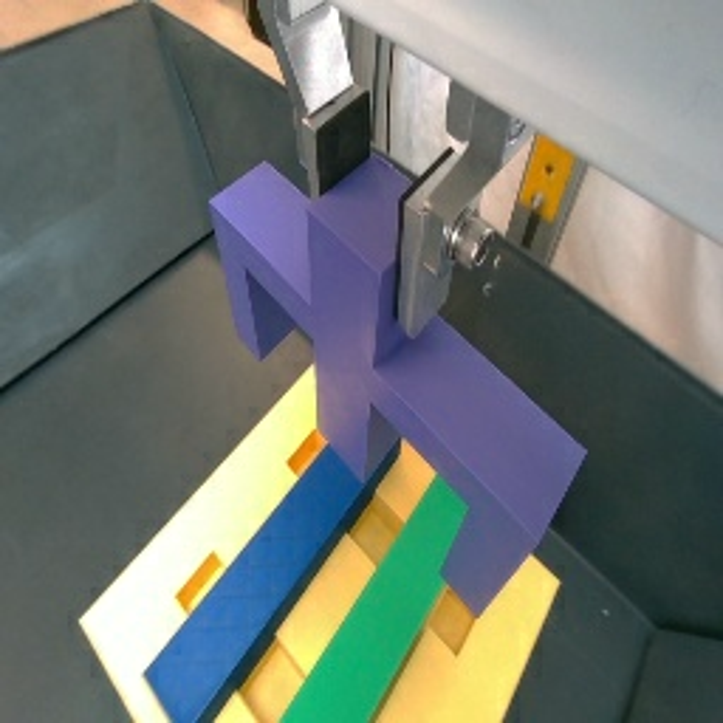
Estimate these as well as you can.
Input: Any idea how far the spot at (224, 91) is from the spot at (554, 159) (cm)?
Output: My estimate is 34.0 centimeters.
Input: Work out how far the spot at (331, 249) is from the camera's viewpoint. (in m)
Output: The spot at (331, 249) sits about 0.137 meters away.
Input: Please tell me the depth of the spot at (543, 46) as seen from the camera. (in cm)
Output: Maybe 6.3 centimeters.
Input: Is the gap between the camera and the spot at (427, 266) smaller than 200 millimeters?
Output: Yes.
